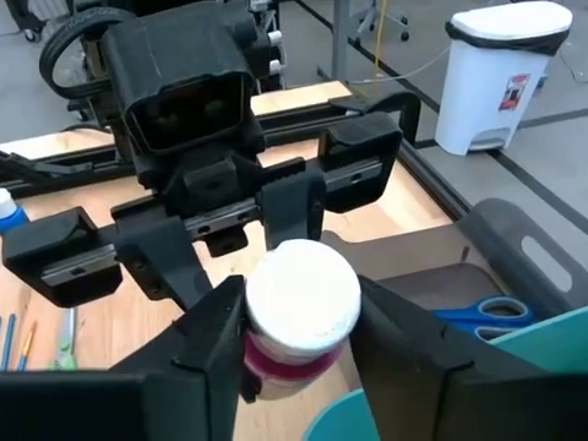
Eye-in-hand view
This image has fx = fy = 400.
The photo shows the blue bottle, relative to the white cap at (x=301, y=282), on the left.
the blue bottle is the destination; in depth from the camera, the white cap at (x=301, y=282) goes farther
